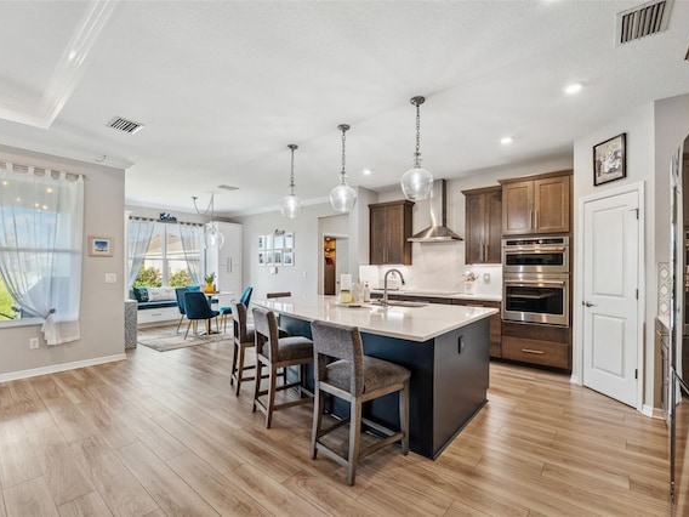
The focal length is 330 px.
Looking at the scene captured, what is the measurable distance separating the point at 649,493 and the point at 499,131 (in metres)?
3.23

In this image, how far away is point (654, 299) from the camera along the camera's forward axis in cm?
292

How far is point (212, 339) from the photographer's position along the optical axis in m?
6.03

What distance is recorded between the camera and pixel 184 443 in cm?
249

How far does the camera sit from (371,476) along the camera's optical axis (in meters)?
2.08

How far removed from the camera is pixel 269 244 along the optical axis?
8.27m

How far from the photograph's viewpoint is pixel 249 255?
8920 mm

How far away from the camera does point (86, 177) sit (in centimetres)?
449

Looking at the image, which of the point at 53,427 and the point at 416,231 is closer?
the point at 53,427

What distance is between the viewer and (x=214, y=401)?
328cm

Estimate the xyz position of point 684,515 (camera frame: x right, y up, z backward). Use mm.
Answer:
(1375, -1035, -1297)

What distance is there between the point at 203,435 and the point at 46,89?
131 inches

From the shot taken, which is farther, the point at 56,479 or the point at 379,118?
the point at 379,118

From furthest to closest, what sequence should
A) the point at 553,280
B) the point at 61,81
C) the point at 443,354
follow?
the point at 553,280 → the point at 61,81 → the point at 443,354

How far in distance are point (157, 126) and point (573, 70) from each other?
385 centimetres

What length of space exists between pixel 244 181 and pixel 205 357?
2.96m

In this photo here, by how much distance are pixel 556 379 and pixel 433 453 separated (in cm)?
246

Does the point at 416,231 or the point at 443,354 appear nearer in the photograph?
the point at 443,354

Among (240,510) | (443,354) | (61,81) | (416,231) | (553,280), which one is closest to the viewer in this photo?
(240,510)

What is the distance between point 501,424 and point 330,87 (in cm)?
311

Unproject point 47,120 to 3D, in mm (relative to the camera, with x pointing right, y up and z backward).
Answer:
(-3043, 1417, -3531)

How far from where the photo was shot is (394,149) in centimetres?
417

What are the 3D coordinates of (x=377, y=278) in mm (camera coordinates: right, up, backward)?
(639, -376, -6255)
